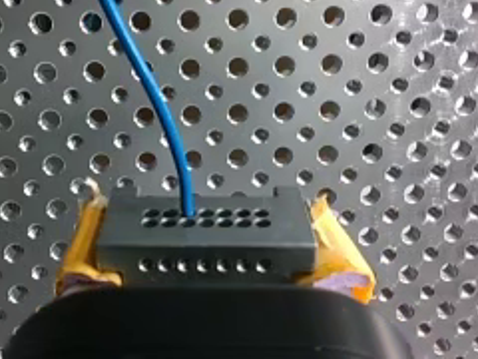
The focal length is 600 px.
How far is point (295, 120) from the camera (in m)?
0.261
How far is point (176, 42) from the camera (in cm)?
24.9
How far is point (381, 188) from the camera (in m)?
0.272
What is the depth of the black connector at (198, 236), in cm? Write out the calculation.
True span: about 4.0 cm
Edge pixels: (100, 236), (313, 236)
Apparent span = 313 - 100 = 213 px
Distance from the camera = focal length * true span / apparent span = 600 * 4.0 / 213 = 11.3 cm
